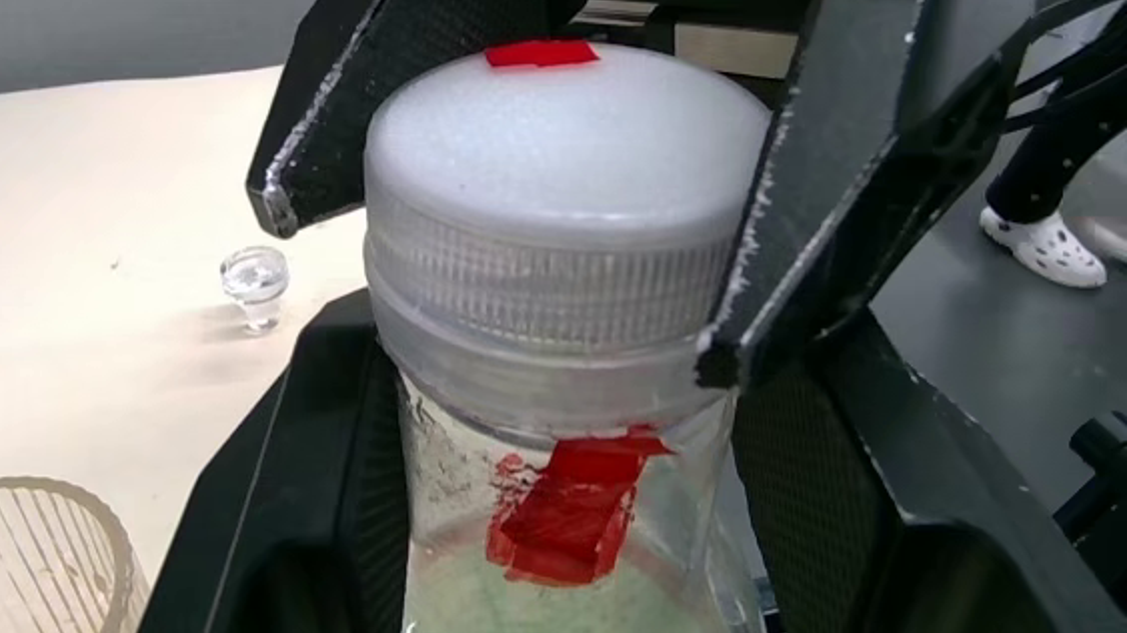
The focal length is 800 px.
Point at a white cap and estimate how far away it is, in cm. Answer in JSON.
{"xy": [555, 207], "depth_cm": 5.5}
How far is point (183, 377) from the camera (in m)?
0.323
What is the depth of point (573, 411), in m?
0.060
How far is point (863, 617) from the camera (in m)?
0.061
